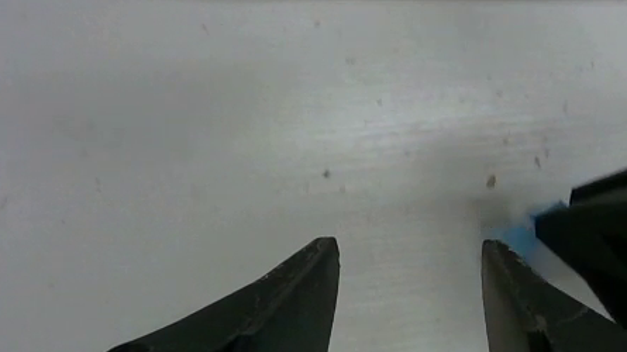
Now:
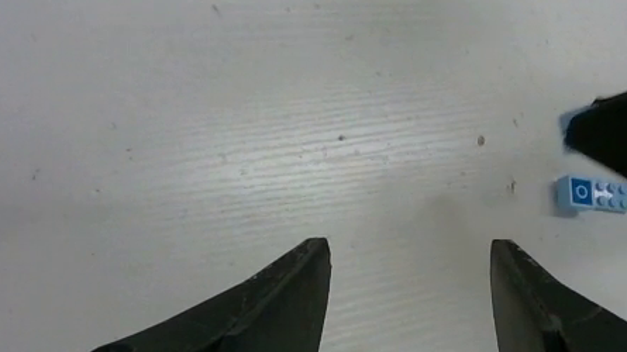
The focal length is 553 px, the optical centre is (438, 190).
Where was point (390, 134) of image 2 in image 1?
[384, 171]
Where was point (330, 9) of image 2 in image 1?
[332, 27]
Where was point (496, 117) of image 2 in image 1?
[514, 154]
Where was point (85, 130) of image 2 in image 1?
[57, 158]
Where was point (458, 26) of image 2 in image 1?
[483, 45]
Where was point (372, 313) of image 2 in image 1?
out of view
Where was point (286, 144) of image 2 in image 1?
[265, 179]
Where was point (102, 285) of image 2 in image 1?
[59, 317]
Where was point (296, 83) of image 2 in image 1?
[284, 112]
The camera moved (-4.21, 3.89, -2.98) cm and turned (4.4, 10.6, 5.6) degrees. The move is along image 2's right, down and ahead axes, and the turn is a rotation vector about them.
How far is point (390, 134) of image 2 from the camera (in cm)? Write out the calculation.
In image 1: (384, 171)
Lens distortion: small
With the camera's turn undone = (384, 171) rotated by (-4.4, -10.6, -5.6) degrees = (278, 224)
Shift in x = 278 - 390 = -112 px
Pixels from centre = 278 - 438 = -160 px
Depth = (focal length · move right - pixels from centre · move ahead) / shift = (553 · (-4.21) - (-160) · (-2.98)) / (-112) = (-2328.13 - 476.8) / (-112) = -2804.93 / (-112) = 25.0 cm
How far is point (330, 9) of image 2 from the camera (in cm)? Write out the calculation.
In image 1: (332, 27)
Lens distortion: small
With the camera's turn undone = (332, 27) rotated by (-4.4, -10.6, -5.6) degrees = (210, 81)
Shift in x = 210 - 330 = -120 px
Pixels from centre = 210 - 438 = -228 px
Depth = (focal length · move right - pixels from centre · move ahead) / shift = (553 · (-4.21) - (-228) · (-2.98)) / (-120) = (-2328.13 - 679.44) / (-120) = -3007.57 / (-120) = 25.1 cm
